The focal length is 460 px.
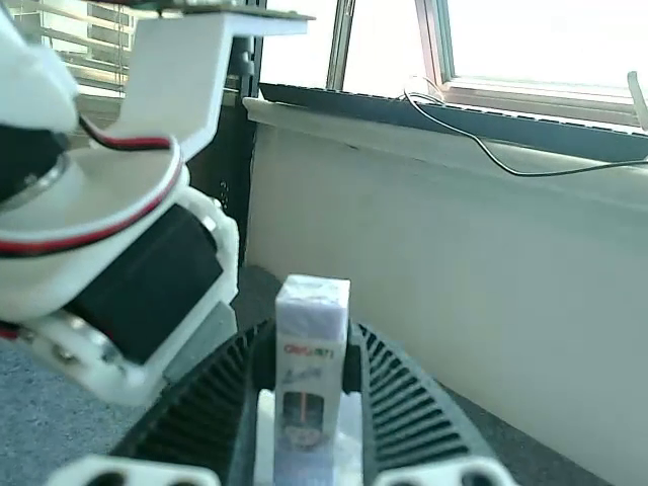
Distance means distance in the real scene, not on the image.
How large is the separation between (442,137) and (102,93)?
1.297 feet

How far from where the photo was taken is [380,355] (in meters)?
0.111

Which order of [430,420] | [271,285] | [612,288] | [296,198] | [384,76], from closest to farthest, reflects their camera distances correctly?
[430,420]
[612,288]
[296,198]
[271,285]
[384,76]

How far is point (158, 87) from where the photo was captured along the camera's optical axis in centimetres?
11.9

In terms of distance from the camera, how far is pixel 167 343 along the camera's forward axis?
108 millimetres

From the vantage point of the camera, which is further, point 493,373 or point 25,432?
point 493,373

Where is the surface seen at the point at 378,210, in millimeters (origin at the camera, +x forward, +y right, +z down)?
(513, 48, -38)

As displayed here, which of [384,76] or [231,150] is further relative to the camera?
[384,76]

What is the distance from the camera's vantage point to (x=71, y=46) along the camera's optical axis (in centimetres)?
49.9

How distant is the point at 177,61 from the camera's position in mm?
118

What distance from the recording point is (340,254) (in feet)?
1.895

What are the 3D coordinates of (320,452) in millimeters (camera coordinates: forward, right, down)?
(120, -4, 55)

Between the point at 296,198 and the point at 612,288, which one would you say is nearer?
the point at 612,288

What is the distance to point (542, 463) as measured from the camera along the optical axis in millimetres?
420

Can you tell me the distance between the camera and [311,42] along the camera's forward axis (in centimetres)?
66.1

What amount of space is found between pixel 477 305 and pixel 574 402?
11.8 cm

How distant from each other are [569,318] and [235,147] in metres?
0.465

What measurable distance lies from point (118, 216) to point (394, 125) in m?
0.386

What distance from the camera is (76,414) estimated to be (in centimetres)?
40.1

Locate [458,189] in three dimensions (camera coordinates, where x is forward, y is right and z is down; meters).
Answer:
(0.434, 0.116, -0.051)

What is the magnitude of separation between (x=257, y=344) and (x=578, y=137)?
328 mm

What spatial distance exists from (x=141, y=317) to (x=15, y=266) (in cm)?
2.6

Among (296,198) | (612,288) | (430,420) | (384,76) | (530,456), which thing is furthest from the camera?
(384,76)
